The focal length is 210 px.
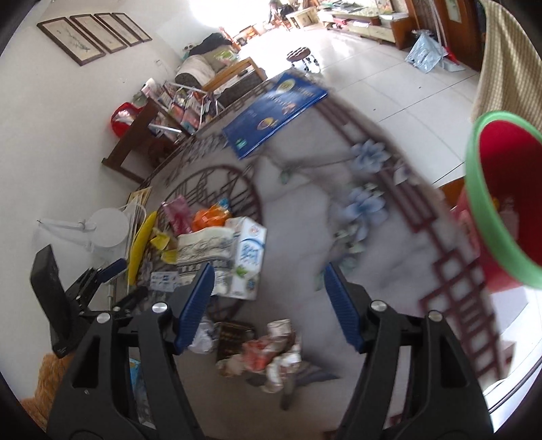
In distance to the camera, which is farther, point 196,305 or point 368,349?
point 196,305

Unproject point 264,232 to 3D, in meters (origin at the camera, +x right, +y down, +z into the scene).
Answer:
(-0.007, 0.031, 0.322)

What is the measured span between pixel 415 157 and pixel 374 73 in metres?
1.10

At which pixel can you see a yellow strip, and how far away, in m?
(142,244), 0.511 m

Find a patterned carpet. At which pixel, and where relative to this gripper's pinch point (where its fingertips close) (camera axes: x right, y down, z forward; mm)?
(298, 210), offset (43, -40, 184)

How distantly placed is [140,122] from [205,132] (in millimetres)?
521

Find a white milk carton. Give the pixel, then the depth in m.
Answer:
[247,257], 0.281 m

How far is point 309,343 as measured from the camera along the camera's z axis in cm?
21.6

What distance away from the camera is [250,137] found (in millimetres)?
455

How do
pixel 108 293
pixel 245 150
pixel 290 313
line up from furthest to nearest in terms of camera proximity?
pixel 108 293
pixel 245 150
pixel 290 313

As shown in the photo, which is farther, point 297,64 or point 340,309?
point 297,64

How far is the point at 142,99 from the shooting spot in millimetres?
1110

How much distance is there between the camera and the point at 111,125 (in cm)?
87.0

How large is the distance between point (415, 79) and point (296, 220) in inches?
73.16

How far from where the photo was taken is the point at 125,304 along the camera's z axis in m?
0.18

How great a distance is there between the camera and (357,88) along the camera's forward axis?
1.45 m

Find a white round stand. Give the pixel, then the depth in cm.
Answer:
(108, 226), 54.6 cm

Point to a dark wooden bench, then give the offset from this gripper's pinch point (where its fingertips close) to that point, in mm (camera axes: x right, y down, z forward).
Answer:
(142, 142), offset (-662, -402, 768)

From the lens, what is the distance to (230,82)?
1.83 m

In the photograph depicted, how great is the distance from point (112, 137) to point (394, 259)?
129.9 cm

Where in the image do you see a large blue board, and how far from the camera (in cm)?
(274,112), 45.7 cm

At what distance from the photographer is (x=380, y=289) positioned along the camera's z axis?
0.20m

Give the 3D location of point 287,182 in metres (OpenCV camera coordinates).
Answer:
(0.031, -0.052, 0.350)
